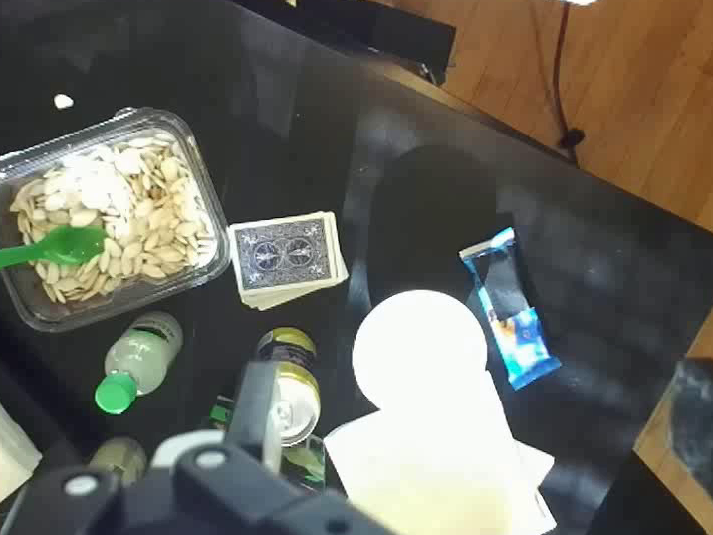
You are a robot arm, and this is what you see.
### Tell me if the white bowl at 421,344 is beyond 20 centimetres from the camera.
Yes.

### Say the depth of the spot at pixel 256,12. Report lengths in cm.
62.6 centimetres.

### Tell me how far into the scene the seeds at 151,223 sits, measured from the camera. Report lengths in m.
0.596 metres.

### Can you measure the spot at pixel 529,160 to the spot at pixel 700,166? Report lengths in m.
1.005 metres.

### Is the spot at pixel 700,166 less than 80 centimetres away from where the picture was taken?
No.

